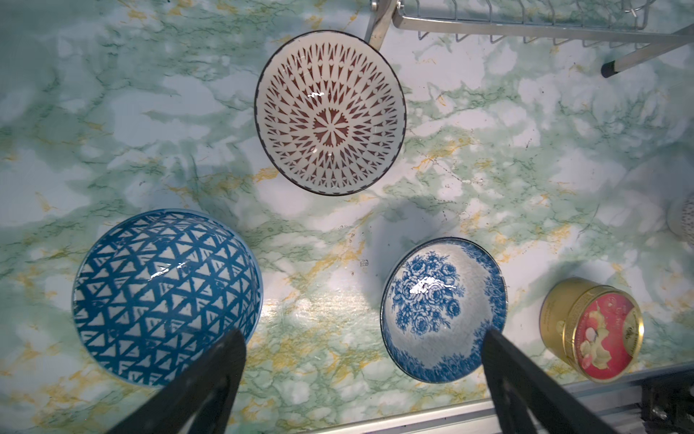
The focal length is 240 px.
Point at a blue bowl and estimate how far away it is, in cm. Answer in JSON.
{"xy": [444, 296], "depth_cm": 25.9}
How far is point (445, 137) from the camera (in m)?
0.27
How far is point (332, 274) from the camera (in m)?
0.25
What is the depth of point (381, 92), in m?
0.21
